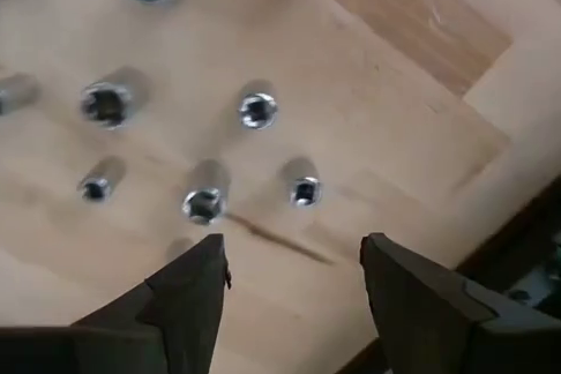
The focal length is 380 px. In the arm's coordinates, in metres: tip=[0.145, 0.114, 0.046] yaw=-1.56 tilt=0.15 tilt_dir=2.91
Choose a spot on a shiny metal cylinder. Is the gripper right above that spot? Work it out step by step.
Shiny metal cylinder: pixel (299, 173)
Going straight down, the gripper lands at: (291, 159)
Gap right in the image ≈ 0.004 m
Gap up in the image ≈ -0.007 m
Image right, in the arm's axes = (cos(yaw), sin(yaw)) = (cos(-1.56), sin(-1.56)) = (0.011, -1.000)
Image up, in the arm's axes = (-sin(yaw), cos(yaw)) = (1.000, 0.011)
Move = gap right · image right + gap up · image up = 0.004 · (0.011, -1.000) + (-0.007) · (1.000, 0.011) = (-0.007, -0.004) m
Goal = tip + move = (0.145, 0.114) + (-0.007, -0.004) = (0.138, 0.110) m
Length of the move = √((-0.007)² + (-0.004)²) = 0.008 m
Lined up (within 0.02 m)? 0.008 < 0.02, so yes
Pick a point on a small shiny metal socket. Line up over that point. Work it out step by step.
Small shiny metal socket: pixel (7, 95)
Going straight down, the gripper lands at: (291, 159)
Gap right in the image ≈ -0.108 m
Gap up in the image ≈ 0.030 m
Image right, in the arm's axes = (cos(yaw), sin(yaw)) = (cos(-1.56), sin(-1.56)) = (0.011, -1.000)
Image up, in the arm's axes = (-sin(yaw), cos(yaw)) = (1.000, 0.011)
Move = gap right · image right + gap up · image up = -0.108 · (0.011, -1.000) + 0.030 · (1.000, 0.011) = (0.029, 0.108) m
Goal = tip + move = (0.145, 0.114) + (0.029, 0.108) = (0.174, 0.222) m
Length of the move = √(0.029² + 0.108²) = 0.112 m
Lined up before the move (within 0.02 m)? 0.112 ≥ 0.02, so no
